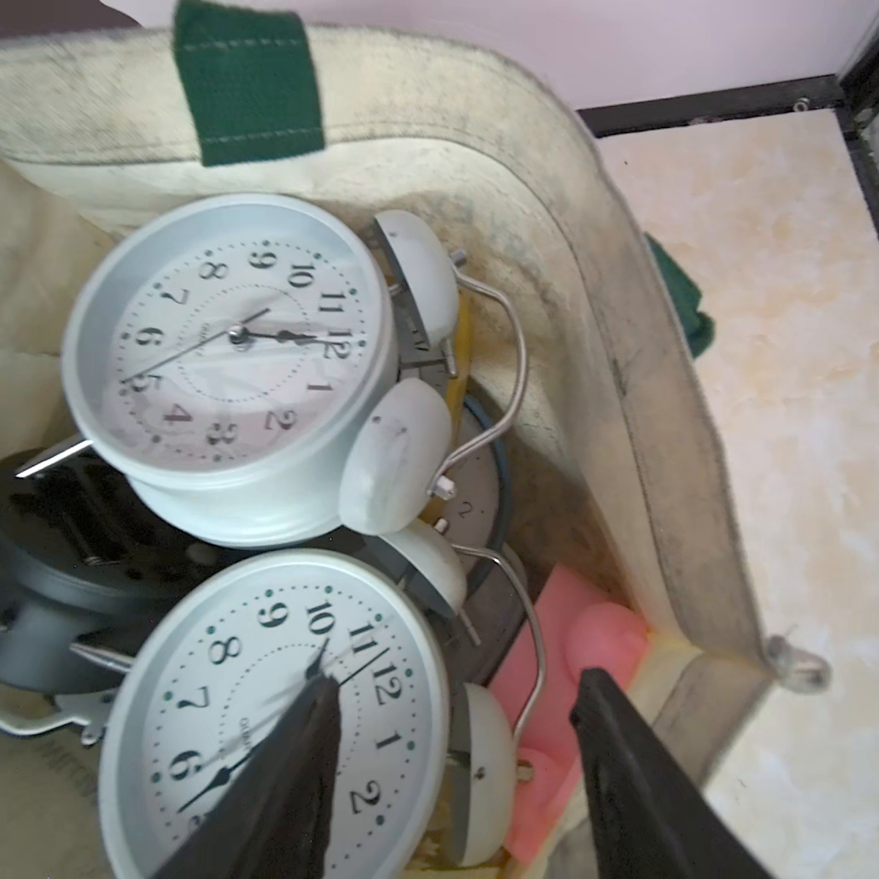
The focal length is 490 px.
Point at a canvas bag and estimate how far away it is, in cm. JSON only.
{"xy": [15, 151], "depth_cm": 14.5}
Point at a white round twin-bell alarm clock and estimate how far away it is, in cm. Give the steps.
Pixel: (239, 398)
Opposite edges: (113, 251), (418, 512)
Apparent size = sqrt((418 - 113)^2 + (512 - 251)^2) = 401 px
Actual size: about 12.2 cm
Depth = focal length * actual size / apparent size = 490 * 12.2 / 401 = 14.9 cm
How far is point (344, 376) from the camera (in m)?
0.14
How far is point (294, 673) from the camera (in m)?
0.15
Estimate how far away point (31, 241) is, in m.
0.16
